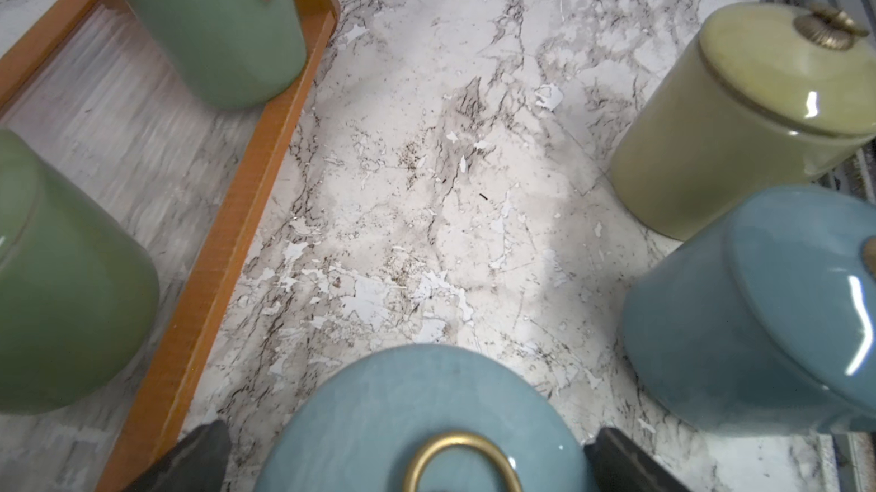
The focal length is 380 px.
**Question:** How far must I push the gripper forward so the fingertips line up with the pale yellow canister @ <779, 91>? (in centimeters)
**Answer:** 8.8 centimeters

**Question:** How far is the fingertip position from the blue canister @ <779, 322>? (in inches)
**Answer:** 4.7 inches

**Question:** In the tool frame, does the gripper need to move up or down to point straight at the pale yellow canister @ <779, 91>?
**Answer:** up

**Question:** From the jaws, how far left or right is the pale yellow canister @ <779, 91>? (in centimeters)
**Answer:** 14.4 centimeters right

